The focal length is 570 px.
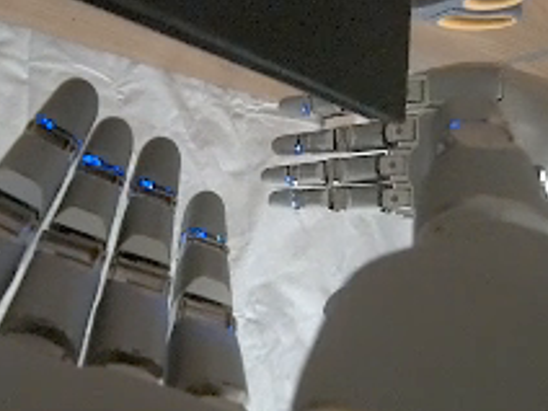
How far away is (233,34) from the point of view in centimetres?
13.8

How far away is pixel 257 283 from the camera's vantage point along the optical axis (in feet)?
2.801

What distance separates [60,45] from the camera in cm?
68.6

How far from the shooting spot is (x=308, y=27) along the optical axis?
15.8cm

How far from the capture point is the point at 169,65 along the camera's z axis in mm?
751

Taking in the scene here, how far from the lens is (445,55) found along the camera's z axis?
651 millimetres

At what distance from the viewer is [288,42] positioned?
152 millimetres

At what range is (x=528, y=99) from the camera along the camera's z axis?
359mm
